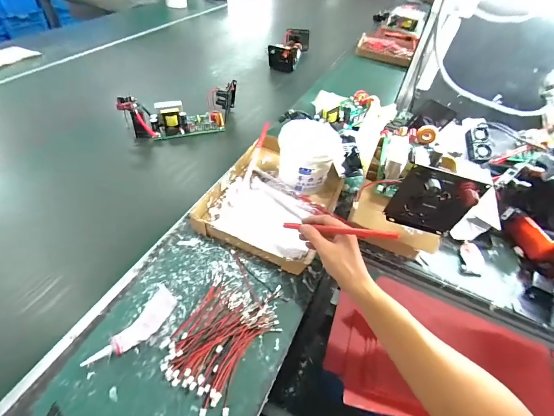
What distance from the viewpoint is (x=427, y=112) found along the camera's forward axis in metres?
0.68

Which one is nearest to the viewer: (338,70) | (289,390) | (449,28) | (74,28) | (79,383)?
(79,383)

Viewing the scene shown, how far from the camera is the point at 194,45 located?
163.3 cm

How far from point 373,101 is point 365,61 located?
21.09 inches

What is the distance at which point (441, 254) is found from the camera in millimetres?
581

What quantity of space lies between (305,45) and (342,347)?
1.21 metres

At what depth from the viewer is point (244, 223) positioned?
0.58 m

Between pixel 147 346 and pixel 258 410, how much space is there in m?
0.17

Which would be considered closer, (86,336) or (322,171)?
(86,336)

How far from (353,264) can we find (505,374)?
2.665 ft

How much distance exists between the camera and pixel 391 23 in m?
1.51

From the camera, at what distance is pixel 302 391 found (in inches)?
40.78

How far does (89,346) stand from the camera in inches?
15.97

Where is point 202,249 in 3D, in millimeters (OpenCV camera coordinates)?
(-134, 75, 523)

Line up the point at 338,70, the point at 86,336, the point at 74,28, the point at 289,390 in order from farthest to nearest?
1. the point at 74,28
2. the point at 338,70
3. the point at 289,390
4. the point at 86,336

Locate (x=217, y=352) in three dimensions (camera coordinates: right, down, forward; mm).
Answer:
(-84, 201, 405)

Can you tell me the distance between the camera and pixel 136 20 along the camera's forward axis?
143.9cm

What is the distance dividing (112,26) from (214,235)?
4.610 ft

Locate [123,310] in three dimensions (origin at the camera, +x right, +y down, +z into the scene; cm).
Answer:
(-23.4, 15.6, 44.0)

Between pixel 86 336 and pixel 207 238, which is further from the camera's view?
pixel 207 238

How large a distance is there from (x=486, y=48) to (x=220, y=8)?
1.55m

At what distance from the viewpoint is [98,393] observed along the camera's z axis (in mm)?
367

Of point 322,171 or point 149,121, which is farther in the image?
point 149,121
